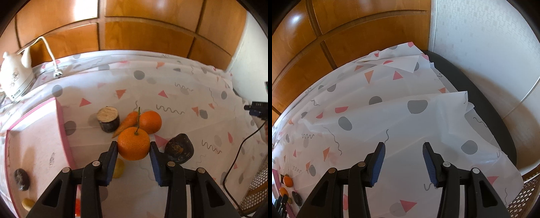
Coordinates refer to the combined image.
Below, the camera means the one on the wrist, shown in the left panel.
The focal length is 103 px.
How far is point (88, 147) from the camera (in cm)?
15.0
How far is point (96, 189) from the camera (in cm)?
4.8
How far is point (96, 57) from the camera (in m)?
0.30
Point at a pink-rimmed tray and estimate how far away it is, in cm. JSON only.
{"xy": [62, 127], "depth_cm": 14.5}
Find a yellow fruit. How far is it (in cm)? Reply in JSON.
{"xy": [119, 170], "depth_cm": 12.2}
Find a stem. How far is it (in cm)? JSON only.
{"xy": [138, 120], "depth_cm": 16.6}
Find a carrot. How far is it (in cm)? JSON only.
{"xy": [126, 123], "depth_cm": 17.2}
